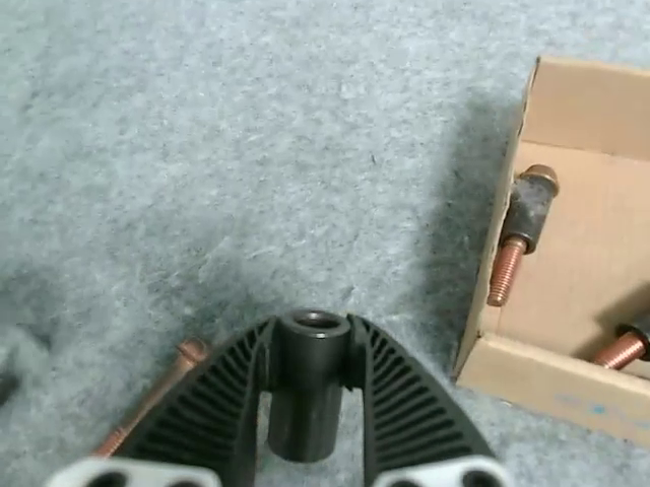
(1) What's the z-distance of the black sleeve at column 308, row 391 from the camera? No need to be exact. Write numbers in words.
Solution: Twelve centimetres.
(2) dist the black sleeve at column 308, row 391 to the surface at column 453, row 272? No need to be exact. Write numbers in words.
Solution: Twelve centimetres.
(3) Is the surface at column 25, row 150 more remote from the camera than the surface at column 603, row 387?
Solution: Yes.
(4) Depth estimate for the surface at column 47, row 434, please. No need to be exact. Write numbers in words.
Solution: Nineteen centimetres.
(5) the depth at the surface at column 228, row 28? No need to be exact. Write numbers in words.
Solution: Thirty-three centimetres.
